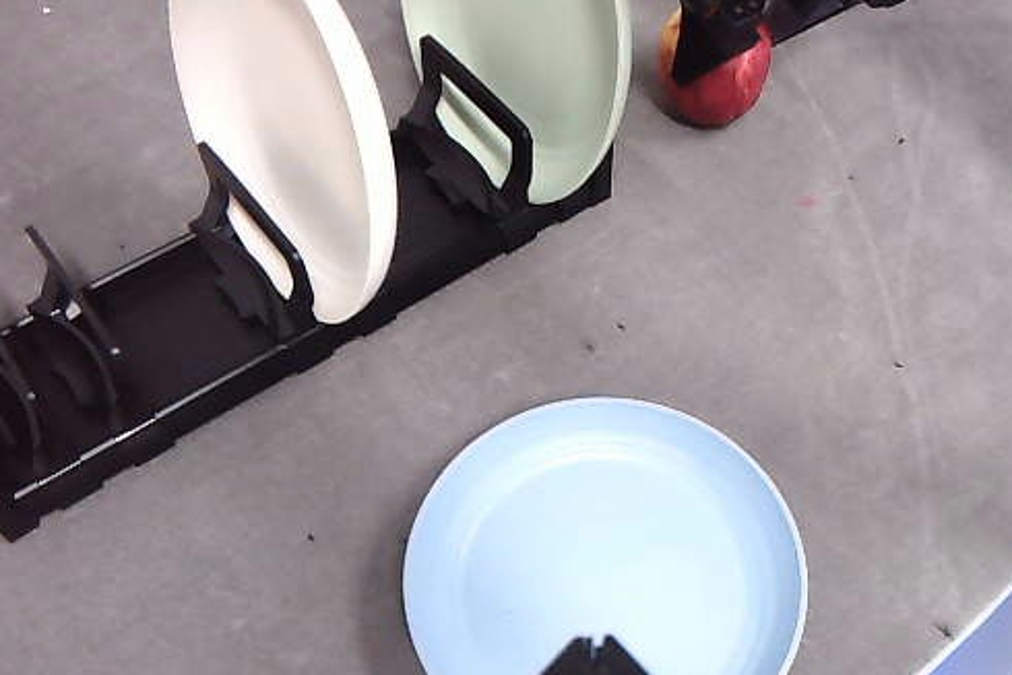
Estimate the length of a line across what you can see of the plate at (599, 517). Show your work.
True span ≈ 20.0 cm
Edges: (406, 558), (804, 575)
Span in the image = √((804 − 406)² + (575 − 558)²) = 398 px
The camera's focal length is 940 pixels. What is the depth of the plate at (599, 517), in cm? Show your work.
Depth = focal length × true span / span in the image = 940 × 20.0 / 398 = 47.2 cm
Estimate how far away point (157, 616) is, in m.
0.470
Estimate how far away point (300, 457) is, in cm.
51.4
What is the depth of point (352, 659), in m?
0.463
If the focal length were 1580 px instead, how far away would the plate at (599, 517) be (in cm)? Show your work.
Depth = focal length × true span / span in the image = 1580 × 20.0 / 398 = 79.4 cm
